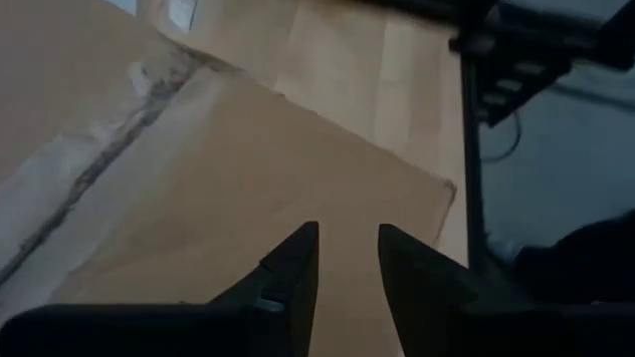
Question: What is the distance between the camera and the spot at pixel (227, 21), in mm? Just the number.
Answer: 437

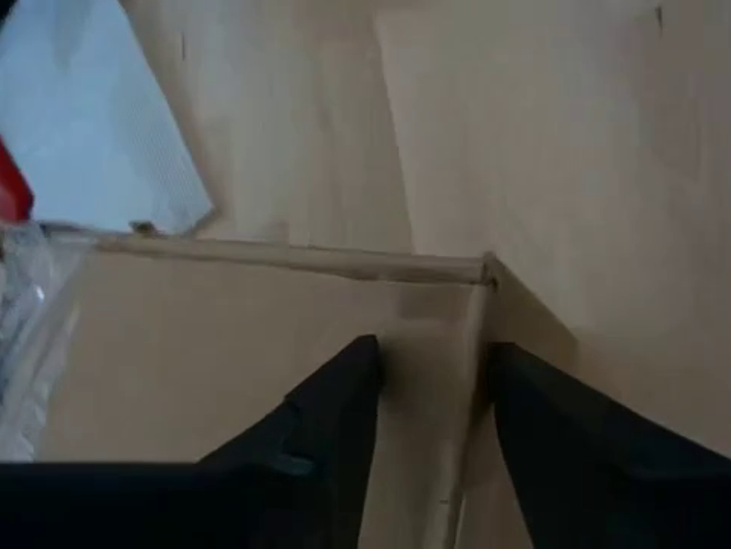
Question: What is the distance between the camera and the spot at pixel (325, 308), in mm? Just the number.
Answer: 116

